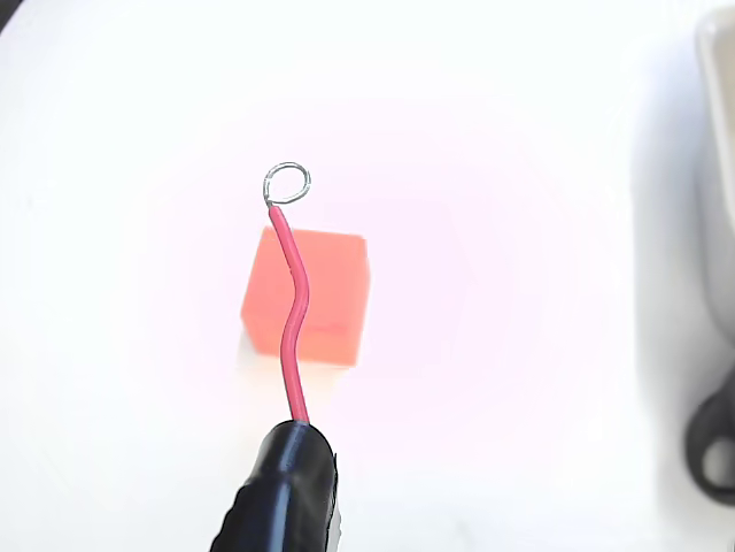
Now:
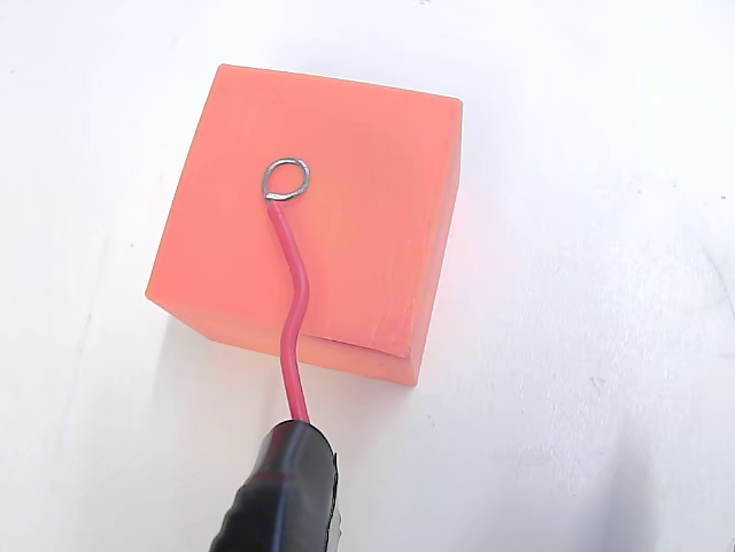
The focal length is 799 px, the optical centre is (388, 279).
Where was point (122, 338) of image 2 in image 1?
[229, 371]
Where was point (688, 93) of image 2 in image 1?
[490, 250]
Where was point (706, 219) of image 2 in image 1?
[497, 306]
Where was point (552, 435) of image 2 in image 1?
[426, 400]
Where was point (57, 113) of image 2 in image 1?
[185, 271]
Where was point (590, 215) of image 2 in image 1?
[440, 309]
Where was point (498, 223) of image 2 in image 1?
[398, 315]
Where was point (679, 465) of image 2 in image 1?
[488, 411]
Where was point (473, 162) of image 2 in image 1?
[386, 290]
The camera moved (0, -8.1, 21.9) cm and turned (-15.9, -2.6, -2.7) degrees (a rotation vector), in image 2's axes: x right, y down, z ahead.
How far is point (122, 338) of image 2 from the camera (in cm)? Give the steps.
Same point in image 1: (229, 371)
Lens distortion: too large to triangulate
Estimated depth ~ 17.6 cm
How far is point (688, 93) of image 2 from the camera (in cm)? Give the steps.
Same point in image 1: (490, 250)
Lens distortion: too large to triangulate
Estimated depth ~ 18.5 cm
